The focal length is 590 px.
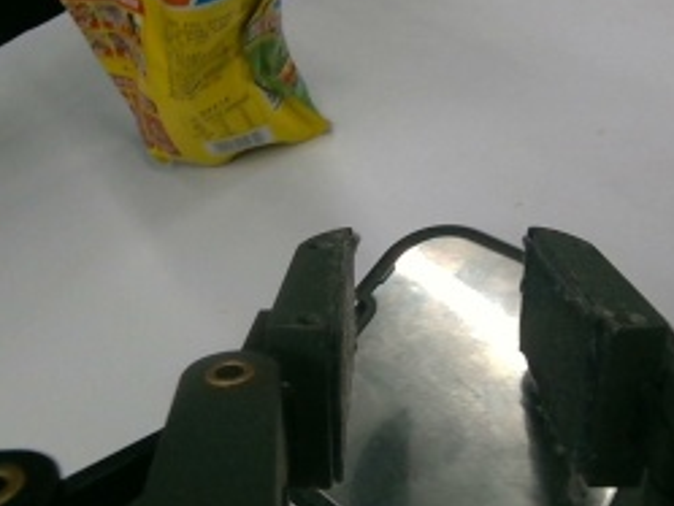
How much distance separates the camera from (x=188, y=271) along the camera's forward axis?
0.28 meters

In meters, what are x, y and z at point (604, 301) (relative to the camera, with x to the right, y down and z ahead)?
(0.036, 0.007, 0.076)

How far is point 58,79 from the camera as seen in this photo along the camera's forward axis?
41.6cm

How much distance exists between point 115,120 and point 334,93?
0.457ft

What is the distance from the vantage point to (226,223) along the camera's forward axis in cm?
29.3

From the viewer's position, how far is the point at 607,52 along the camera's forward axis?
28.7cm

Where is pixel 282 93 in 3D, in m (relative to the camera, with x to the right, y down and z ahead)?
(-0.025, -0.077, 0.289)

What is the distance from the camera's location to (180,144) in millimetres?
296

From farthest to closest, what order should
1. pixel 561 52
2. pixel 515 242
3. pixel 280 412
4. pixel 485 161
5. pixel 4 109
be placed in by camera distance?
1. pixel 4 109
2. pixel 561 52
3. pixel 485 161
4. pixel 515 242
5. pixel 280 412

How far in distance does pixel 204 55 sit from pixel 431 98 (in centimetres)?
11.8

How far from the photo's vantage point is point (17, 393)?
0.27 metres

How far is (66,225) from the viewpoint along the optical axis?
32.5cm

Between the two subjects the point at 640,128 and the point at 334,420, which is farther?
the point at 640,128

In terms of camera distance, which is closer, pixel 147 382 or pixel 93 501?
pixel 93 501

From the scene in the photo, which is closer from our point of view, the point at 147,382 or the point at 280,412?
the point at 280,412

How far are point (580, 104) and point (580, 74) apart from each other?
22mm

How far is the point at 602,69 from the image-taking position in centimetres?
28.1

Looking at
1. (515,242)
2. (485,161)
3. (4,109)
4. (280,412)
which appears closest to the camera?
(280,412)

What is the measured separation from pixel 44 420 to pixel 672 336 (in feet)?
0.83

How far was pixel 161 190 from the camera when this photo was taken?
32.1cm

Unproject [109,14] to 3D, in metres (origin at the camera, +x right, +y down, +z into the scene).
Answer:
(-0.099, -0.105, 0.268)

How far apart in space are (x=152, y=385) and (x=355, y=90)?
183 mm

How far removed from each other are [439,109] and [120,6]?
0.15 m
